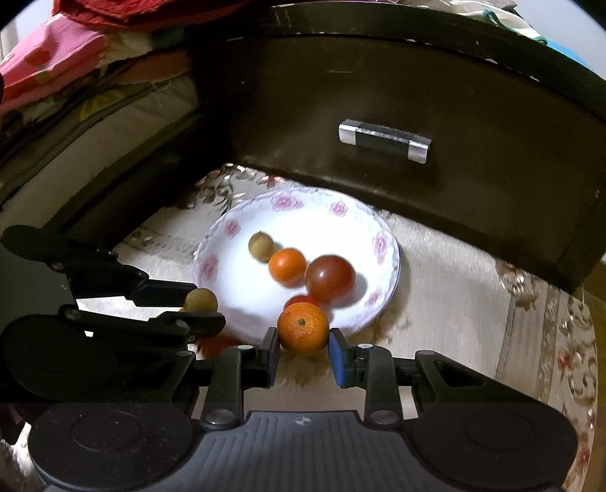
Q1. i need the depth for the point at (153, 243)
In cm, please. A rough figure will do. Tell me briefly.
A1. The point at (153, 243) appears at a camera distance of 31 cm.

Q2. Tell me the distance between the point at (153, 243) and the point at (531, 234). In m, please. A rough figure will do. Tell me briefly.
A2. The straight-line distance between the point at (153, 243) and the point at (531, 234) is 0.43 m.

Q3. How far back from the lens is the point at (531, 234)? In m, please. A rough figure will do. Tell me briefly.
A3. In camera coordinates, the point at (531, 234) has a depth of 0.22 m.

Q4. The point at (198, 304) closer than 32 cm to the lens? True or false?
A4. True

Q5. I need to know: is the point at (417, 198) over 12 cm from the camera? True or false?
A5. True

